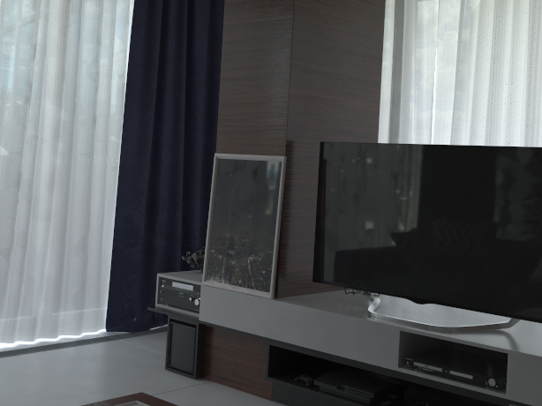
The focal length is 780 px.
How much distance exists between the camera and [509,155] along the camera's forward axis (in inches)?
127

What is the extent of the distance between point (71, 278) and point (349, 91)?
2.16 m

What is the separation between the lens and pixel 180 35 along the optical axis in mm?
5423

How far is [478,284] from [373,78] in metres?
1.50

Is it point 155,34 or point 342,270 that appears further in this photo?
point 155,34

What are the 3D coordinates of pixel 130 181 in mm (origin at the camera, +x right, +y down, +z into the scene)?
(-945, -147, 5237)

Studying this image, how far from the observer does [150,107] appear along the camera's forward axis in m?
5.26

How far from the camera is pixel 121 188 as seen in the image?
5.19 metres

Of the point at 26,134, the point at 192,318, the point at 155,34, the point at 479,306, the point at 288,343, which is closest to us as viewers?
the point at 479,306

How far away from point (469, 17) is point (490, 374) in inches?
99.0

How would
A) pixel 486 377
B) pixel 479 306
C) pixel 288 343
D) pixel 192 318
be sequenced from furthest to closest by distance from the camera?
1. pixel 192 318
2. pixel 288 343
3. pixel 479 306
4. pixel 486 377

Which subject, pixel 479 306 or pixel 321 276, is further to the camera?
pixel 321 276

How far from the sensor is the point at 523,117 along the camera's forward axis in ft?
15.2

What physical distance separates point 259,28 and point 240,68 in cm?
24

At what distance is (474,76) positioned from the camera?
4.80 meters

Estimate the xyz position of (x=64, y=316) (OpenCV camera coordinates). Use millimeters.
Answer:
(-1305, 715, 4998)

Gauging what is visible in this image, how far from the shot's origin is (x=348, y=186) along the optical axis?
12.4 feet

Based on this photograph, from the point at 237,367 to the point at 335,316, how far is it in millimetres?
752

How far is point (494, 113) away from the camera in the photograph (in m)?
4.70

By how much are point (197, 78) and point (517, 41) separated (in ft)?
7.27

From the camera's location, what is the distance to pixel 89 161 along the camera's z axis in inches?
195

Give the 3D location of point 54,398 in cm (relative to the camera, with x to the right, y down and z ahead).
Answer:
(-102, 92, 375)

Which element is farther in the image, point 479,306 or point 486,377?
point 479,306
